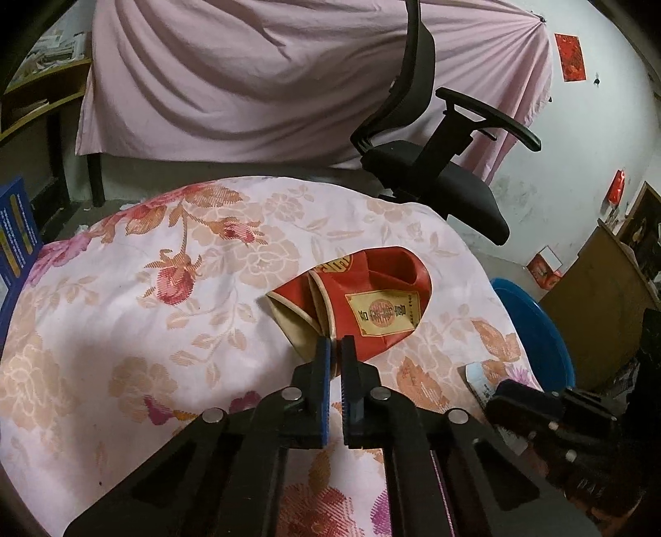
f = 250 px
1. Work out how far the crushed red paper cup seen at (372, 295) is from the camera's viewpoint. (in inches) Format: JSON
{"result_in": 6}
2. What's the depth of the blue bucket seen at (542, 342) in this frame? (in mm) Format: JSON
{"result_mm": 368}
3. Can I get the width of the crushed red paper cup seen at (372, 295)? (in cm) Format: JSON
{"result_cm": 6}
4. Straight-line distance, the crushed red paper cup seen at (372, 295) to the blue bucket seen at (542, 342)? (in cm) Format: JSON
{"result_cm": 47}
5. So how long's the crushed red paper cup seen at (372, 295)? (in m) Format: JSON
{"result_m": 0.09}
